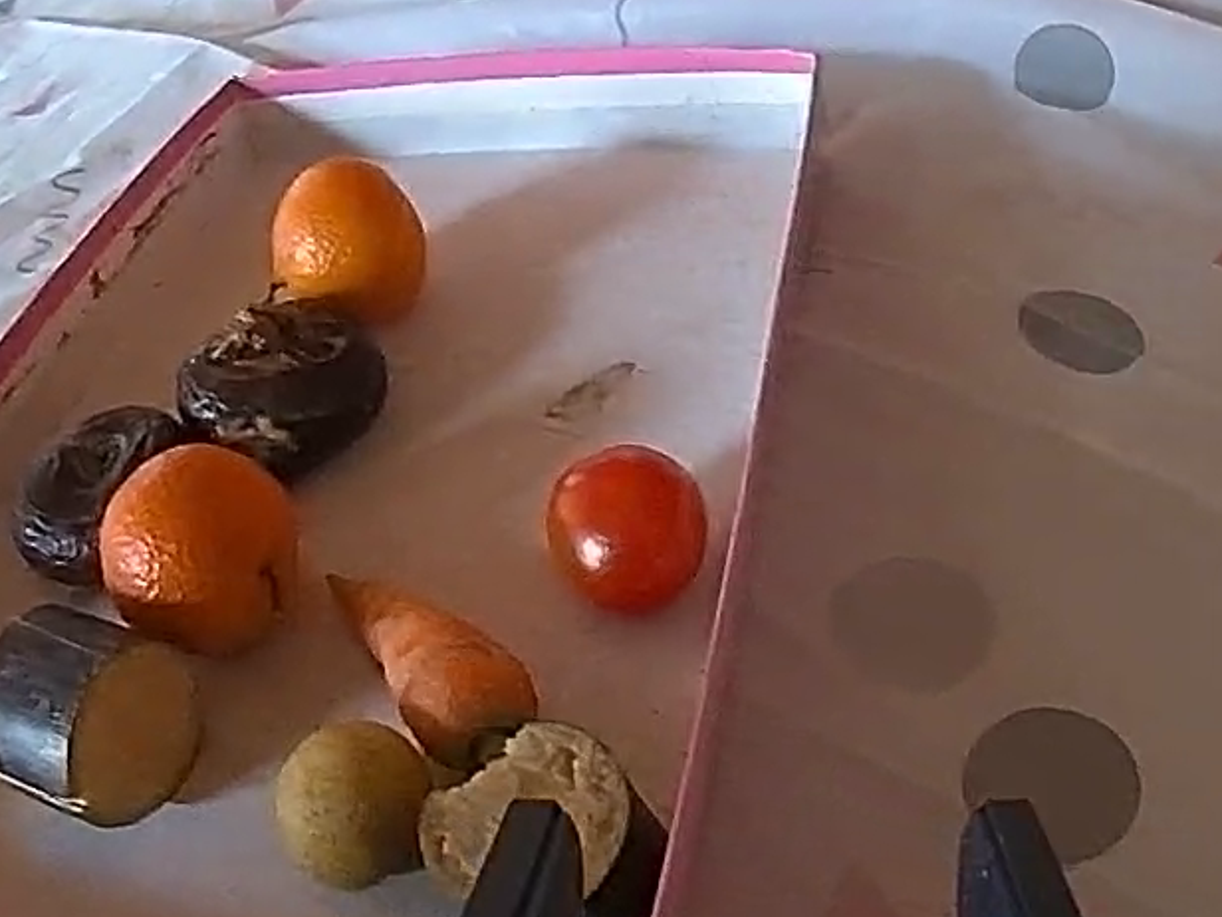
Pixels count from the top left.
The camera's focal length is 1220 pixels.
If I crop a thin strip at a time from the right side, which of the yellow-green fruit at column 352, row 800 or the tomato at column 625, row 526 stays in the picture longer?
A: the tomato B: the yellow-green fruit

B

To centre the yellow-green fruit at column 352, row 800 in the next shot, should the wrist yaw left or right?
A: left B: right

A

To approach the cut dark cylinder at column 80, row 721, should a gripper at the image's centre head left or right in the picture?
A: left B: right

A

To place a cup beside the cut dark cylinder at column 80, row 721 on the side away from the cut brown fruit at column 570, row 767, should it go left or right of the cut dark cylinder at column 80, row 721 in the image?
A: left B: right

A

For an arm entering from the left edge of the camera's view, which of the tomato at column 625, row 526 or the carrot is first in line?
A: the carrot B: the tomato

A

